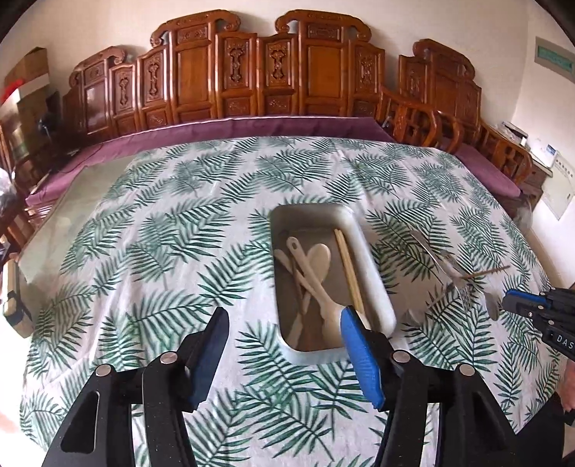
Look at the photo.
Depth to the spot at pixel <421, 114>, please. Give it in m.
0.788 m.

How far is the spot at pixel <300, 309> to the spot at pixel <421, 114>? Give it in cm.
95.7 cm.

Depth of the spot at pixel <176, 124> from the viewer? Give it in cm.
113.7 cm.

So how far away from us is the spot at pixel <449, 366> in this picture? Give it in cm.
21.4 cm.

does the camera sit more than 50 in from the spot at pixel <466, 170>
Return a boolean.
False

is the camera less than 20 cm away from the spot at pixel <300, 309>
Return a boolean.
False

